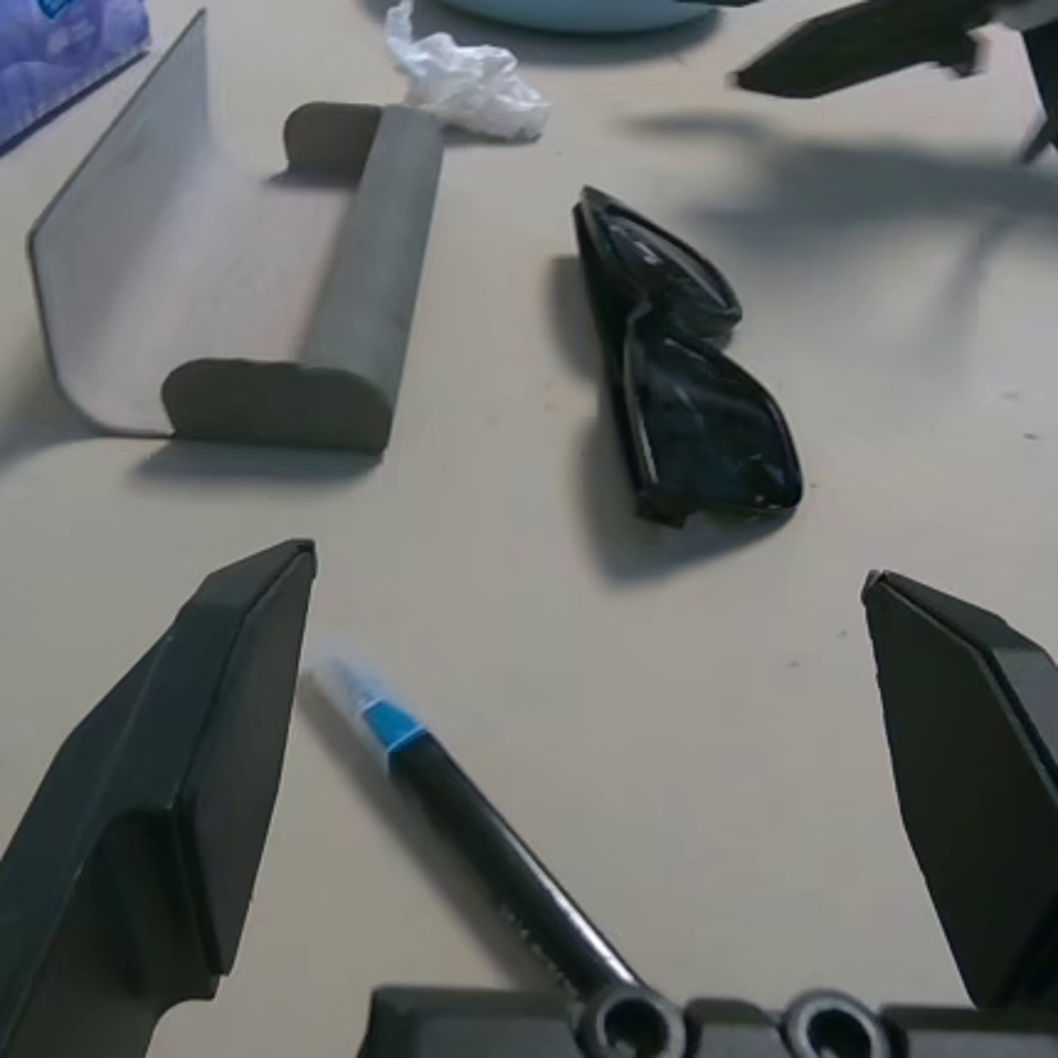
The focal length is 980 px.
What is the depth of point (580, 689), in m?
0.220
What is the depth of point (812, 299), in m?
0.339
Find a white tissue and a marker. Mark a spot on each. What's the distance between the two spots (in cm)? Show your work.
White tissue: pixel (469, 85), depth ≈ 39.5 cm
Marker: pixel (541, 911), depth ≈ 17.6 cm
Offset in the image plane ≈ 25.3 cm
Depth offset = 39.5 − 17.6 = 21.9 cm
Straight-line distance = √(offset in the image plane² + depth offset²) = √(25.3² + 21.9²) = 33.5 cm
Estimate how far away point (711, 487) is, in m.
0.251
